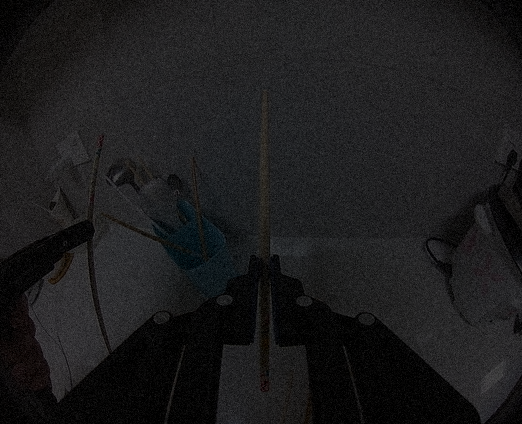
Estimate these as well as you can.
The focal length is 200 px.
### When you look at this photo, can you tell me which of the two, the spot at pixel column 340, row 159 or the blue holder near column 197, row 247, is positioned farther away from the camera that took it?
blue holder near column 197, row 247

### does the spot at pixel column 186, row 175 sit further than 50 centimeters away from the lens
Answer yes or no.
No

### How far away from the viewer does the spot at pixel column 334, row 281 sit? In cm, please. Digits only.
34.5

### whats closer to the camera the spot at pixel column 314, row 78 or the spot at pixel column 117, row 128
spot at pixel column 314, row 78

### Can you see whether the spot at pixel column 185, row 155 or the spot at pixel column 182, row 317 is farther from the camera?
spot at pixel column 185, row 155

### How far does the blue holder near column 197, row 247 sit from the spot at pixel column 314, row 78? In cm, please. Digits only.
31.8

